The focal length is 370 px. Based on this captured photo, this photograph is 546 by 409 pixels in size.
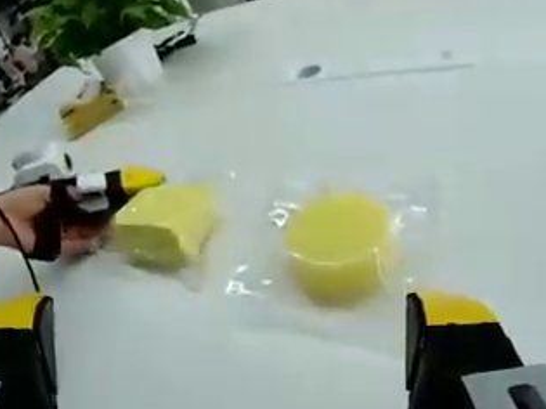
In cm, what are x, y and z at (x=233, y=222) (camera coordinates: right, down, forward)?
(-3.9, 1.8, 35.8)

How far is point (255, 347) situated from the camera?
0.831 feet

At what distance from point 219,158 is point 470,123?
29.7cm

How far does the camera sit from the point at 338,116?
0.426 metres

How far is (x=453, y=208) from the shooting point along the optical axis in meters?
0.275

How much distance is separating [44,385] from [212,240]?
27.7 cm

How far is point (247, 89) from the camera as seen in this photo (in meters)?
0.571

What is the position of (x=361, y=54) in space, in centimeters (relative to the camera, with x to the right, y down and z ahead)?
(14.3, -22.7, 52.3)

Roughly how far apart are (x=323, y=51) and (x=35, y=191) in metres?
0.491

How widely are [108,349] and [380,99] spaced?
1.311ft

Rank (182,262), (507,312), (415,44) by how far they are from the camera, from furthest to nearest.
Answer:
(415,44) → (182,262) → (507,312)

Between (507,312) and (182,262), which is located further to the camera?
(182,262)

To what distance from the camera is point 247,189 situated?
38.7 cm

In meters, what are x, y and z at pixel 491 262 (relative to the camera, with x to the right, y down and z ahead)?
(0.158, 0.048, 0.230)

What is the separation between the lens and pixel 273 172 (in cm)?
39.3

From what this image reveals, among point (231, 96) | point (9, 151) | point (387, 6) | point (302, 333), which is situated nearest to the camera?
point (302, 333)

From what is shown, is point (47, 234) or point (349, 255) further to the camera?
point (47, 234)

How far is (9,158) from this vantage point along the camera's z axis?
2.668ft

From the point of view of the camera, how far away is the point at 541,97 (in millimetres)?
310

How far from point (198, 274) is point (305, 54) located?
43.7 cm

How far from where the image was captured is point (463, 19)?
491 mm

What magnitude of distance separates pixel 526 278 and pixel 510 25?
43.5 cm

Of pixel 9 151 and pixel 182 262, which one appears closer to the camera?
pixel 182 262
